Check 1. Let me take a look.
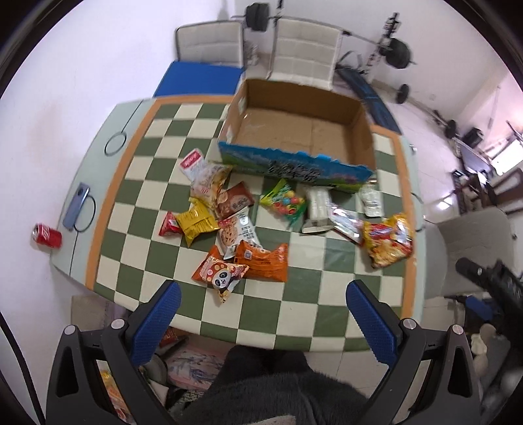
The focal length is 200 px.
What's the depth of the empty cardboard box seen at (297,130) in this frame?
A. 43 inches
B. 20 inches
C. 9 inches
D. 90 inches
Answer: B
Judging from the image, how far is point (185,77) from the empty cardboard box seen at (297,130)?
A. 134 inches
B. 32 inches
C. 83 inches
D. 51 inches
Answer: B
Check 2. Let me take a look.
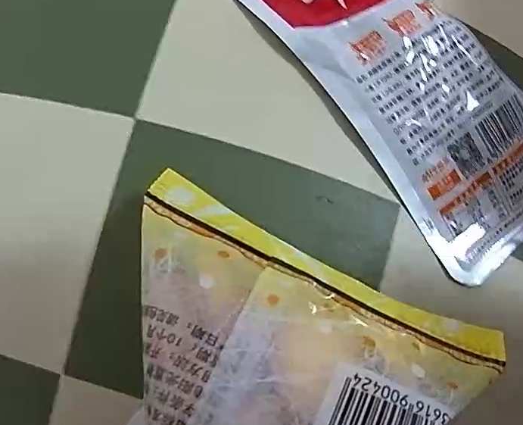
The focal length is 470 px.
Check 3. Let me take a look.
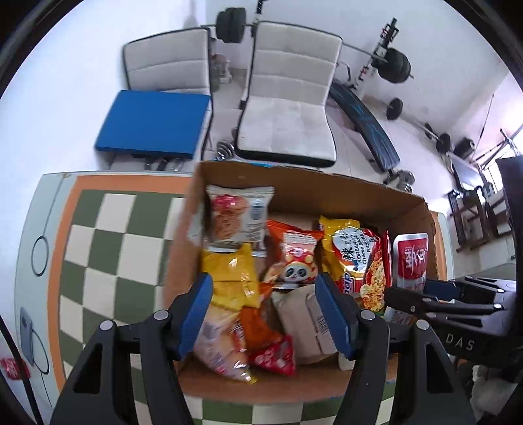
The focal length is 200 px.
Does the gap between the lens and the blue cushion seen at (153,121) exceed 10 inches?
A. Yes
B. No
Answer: A
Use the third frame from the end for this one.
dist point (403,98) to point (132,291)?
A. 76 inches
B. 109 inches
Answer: B
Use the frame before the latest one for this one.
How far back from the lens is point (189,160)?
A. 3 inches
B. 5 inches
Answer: B
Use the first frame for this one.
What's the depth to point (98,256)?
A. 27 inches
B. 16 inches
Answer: B
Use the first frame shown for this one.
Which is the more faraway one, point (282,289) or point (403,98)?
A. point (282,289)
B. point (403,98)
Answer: B
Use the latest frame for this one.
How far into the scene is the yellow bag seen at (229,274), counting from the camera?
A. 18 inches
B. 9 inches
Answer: B
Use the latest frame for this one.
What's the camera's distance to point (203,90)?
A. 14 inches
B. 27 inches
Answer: B
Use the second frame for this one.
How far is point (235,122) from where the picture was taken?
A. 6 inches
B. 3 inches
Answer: A
